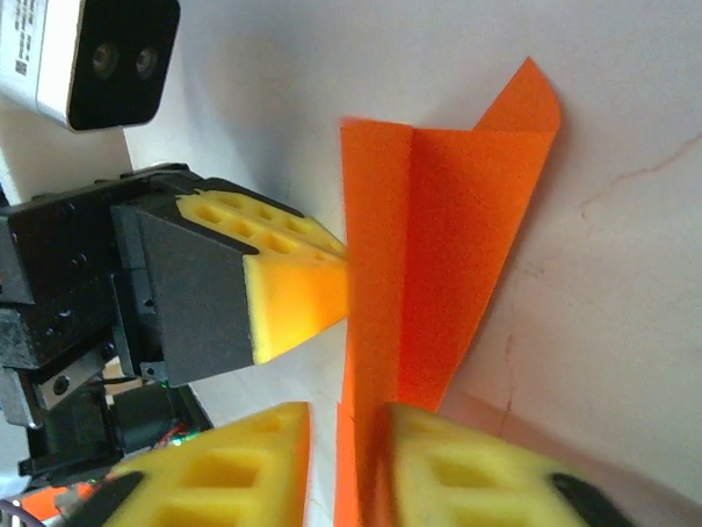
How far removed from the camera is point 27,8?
0.11 metres

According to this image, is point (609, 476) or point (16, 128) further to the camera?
point (16, 128)

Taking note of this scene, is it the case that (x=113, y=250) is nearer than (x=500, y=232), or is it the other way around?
(x=500, y=232)

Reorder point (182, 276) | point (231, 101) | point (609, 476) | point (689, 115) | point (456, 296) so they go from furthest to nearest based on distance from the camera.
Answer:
1. point (231, 101)
2. point (182, 276)
3. point (456, 296)
4. point (609, 476)
5. point (689, 115)

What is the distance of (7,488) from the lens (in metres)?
0.36

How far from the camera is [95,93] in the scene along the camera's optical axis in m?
0.13

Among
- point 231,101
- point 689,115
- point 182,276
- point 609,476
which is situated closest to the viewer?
point 689,115

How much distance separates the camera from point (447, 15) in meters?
0.10

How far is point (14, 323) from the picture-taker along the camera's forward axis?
0.12 m

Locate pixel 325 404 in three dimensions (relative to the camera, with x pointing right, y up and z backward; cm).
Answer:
(-1.1, -6.0, -19.5)

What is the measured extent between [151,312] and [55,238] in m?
0.04

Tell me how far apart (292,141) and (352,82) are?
0.04 metres

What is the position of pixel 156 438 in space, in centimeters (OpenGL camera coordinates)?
(-19.5, -17.5, -45.1)

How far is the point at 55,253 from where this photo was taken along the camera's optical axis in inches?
4.80

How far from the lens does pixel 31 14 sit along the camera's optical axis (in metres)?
0.11

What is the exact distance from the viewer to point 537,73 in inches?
3.39

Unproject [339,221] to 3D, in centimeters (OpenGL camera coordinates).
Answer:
(-0.4, 1.5, -15.7)

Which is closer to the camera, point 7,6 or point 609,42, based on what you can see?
point 609,42

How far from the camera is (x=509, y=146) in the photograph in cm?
9.2

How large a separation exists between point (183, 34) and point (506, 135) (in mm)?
238

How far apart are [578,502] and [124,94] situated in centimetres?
15.1

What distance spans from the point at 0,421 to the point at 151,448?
13.4cm

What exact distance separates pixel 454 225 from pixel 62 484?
17.67 inches
